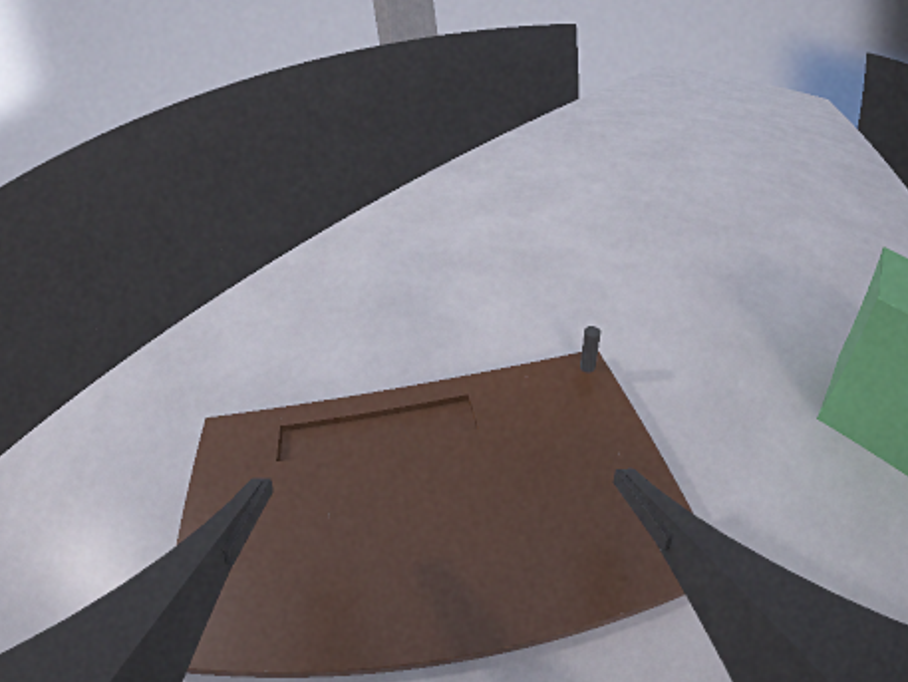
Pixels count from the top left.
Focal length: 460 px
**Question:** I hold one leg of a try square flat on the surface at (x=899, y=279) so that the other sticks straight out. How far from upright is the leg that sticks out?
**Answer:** 1°

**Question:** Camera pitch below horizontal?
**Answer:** 40°

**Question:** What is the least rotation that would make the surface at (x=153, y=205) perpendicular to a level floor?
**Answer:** 0°

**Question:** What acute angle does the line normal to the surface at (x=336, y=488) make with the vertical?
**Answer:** 0°

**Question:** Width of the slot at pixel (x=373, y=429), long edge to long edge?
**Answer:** 0.02 m

